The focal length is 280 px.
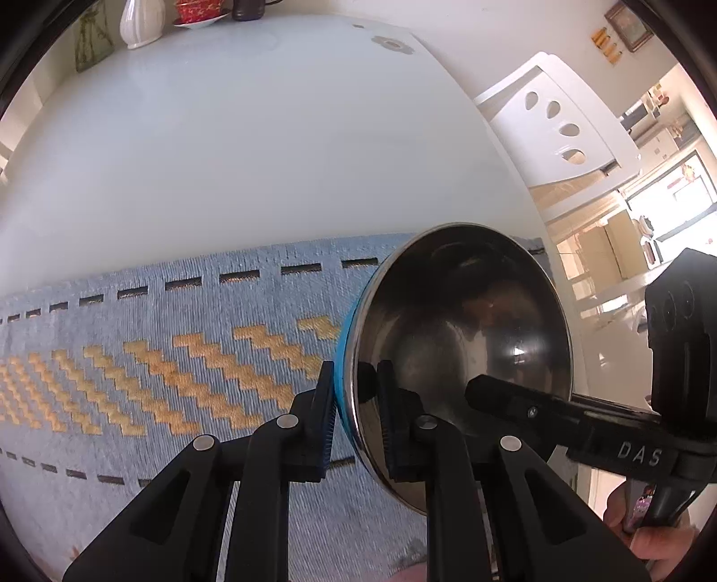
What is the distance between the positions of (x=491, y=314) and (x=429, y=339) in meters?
0.04

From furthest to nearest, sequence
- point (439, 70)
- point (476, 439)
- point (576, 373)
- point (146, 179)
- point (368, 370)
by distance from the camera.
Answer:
1. point (439, 70)
2. point (576, 373)
3. point (146, 179)
4. point (368, 370)
5. point (476, 439)

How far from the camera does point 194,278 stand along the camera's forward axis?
0.15 meters

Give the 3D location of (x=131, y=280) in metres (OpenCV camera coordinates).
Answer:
(-0.147, -0.012, 0.137)

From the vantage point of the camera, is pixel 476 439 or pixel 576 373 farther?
pixel 576 373

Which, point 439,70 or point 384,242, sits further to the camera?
point 439,70

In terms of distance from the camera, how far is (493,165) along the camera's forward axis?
27.3 cm

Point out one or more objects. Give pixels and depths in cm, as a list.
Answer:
- white chair (559, 125): 36.2 cm
- bowl (461, 340): 13.9 cm
- white table (223, 148): 18.3 cm

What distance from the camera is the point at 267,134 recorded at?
0.649ft

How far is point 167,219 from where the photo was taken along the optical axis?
0.15m

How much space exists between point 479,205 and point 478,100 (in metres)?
0.50

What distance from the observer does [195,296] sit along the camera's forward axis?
0.15m

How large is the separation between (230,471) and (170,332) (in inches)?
4.46

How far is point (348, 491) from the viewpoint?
14.0cm

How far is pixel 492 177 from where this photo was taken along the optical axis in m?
0.26

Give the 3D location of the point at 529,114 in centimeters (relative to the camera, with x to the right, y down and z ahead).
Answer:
(38.3, -40.6, 41.3)

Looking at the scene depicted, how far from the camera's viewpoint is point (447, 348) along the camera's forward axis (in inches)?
5.45

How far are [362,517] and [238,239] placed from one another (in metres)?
0.20
